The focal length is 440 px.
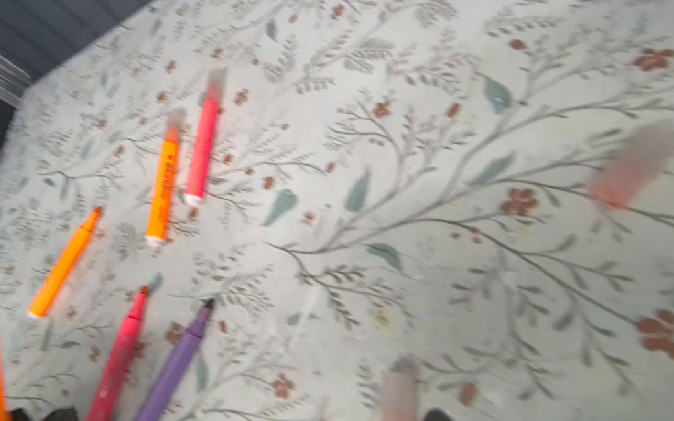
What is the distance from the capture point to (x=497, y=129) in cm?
26.9

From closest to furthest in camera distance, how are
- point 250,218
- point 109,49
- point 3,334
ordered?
point 250,218, point 3,334, point 109,49

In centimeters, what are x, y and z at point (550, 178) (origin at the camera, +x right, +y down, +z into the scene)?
(10.4, -1.6, 24.7)

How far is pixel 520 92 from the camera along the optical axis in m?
0.27

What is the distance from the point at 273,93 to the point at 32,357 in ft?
1.09

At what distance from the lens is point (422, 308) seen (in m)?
0.25

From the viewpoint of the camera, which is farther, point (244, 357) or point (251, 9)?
point (251, 9)

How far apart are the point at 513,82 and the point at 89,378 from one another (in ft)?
1.22

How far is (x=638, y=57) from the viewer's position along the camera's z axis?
252 millimetres

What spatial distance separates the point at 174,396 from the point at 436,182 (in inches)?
8.66

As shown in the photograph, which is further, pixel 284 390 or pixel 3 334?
pixel 3 334

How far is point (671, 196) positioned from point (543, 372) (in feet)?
0.30

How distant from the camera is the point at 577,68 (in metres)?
0.26

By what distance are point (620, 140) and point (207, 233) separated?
263 millimetres

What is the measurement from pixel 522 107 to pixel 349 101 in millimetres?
112

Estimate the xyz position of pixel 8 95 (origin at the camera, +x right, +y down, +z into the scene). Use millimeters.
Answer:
(-599, -197, 680)

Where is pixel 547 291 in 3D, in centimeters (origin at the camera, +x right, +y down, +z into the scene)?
(9.3, 3.4, 22.9)

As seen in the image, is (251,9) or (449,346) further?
(251,9)

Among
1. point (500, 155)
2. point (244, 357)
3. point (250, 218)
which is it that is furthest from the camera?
point (250, 218)

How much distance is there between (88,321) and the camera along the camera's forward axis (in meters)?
0.36

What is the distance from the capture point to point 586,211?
23.5cm

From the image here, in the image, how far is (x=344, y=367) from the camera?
0.833 feet

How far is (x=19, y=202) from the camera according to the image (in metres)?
0.52
